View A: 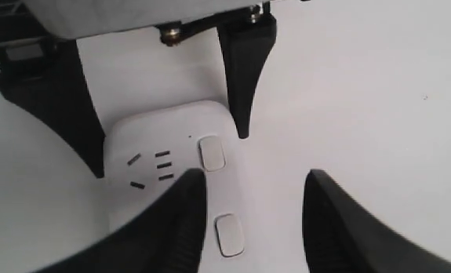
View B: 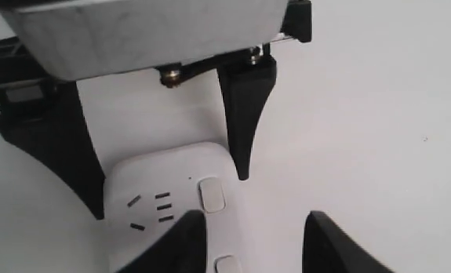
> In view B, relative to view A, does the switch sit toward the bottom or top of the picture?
bottom
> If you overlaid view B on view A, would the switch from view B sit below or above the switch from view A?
below
